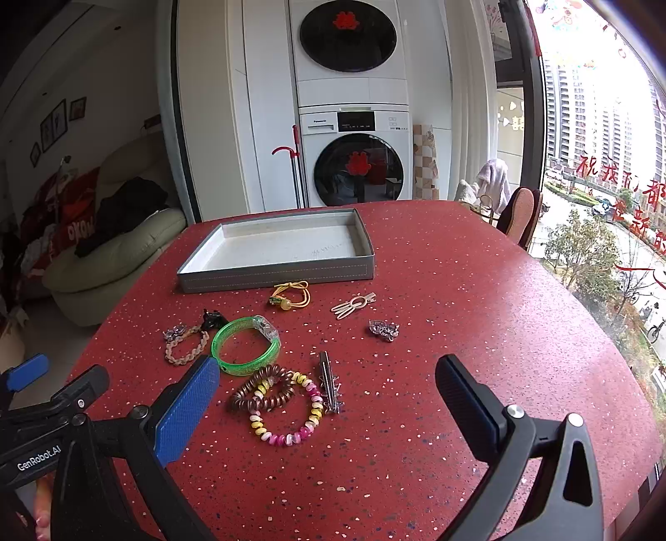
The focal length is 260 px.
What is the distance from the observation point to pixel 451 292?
31.0 centimetres

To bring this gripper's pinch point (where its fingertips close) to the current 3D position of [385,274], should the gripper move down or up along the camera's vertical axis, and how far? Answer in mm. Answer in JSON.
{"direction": "up", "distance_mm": 50}

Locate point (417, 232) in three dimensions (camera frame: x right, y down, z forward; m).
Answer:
(0.180, -0.104, 0.475)

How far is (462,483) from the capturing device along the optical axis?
123mm

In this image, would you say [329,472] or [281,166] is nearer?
[329,472]

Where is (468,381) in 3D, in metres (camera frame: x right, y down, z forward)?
(0.053, 0.036, 0.080)

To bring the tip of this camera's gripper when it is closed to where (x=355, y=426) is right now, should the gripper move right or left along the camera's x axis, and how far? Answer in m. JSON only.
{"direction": "right", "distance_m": 0.022}

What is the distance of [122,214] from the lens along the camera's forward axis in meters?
0.981

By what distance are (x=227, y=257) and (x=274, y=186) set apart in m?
1.070

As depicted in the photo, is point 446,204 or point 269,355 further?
point 446,204

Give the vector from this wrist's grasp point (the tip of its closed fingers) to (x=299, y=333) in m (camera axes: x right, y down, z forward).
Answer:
(-0.029, 0.017, 0.145)

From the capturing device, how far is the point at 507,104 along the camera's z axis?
0.892 metres

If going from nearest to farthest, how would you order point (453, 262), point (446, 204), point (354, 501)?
point (354, 501) → point (453, 262) → point (446, 204)

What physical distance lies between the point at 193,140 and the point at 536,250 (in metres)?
2.748

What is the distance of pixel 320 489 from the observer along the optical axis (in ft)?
0.452

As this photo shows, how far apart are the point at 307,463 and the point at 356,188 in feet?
4.512

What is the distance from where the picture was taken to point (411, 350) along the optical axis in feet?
0.789

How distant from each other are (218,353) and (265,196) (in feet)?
4.315

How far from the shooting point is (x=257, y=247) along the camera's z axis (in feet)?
1.496

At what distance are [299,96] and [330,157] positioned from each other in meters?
0.384

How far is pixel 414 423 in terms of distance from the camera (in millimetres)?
174

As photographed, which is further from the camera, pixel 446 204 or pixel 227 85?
pixel 227 85

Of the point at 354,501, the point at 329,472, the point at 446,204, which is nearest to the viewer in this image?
the point at 354,501

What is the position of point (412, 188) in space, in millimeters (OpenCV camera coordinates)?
(498, -555, 1351)

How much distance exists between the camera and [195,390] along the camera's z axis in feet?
0.279

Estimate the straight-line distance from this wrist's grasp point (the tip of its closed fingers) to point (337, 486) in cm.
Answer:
10.6

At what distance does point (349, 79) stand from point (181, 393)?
143.7 cm
